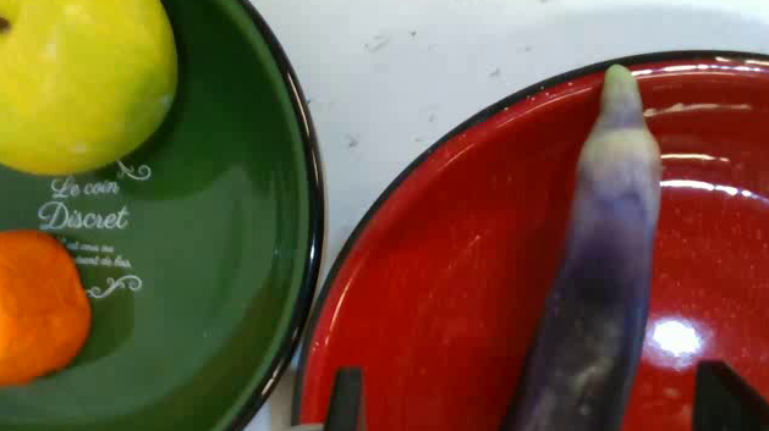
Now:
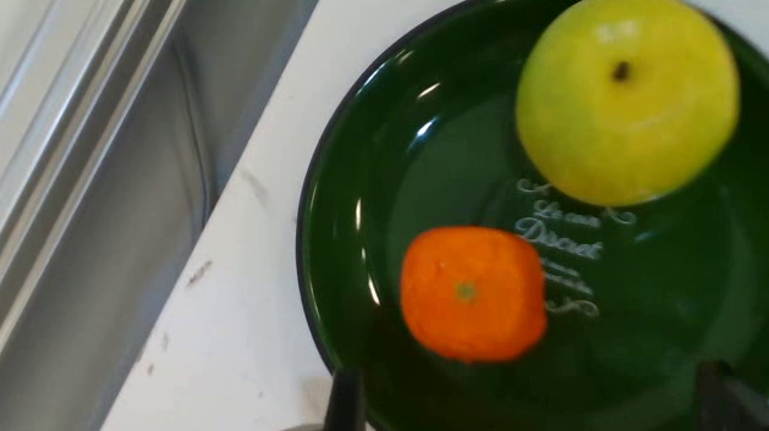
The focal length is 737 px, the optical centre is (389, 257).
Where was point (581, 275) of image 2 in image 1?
[116, 249]
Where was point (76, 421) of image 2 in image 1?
out of view
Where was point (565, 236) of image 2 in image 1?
[89, 211]
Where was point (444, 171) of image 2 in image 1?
out of view
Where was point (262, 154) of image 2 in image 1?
out of view
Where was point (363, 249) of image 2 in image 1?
out of view
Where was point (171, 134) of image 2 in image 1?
out of view
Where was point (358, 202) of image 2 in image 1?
out of view
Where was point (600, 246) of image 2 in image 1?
[126, 211]
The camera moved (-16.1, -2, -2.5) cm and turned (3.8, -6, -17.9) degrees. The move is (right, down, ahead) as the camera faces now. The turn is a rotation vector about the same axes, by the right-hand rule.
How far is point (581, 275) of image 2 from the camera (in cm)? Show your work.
Same point in image 1: (116, 249)
Lens distortion: small
Without the rotation = (116, 249) rotated by (-3.8, 6, 17.9) degrees = (208, 228)
Parallax in x = 208 - 581 = -373 px
Pixels from centre = 208 - 389 = -181 px
Depth = (focal length × move right - pixels from centre × move ahead) / parallax = (737 × (-16.1) - (-181) × (-2.5)) / (-373) = (-11865.7 - 452.5) / (-373) = -12318.2 / (-373) = 33.0 cm
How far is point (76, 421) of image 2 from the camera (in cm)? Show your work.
Same point in image 1: out of view, so can't triangulate
Depth ≈ 69.1 cm
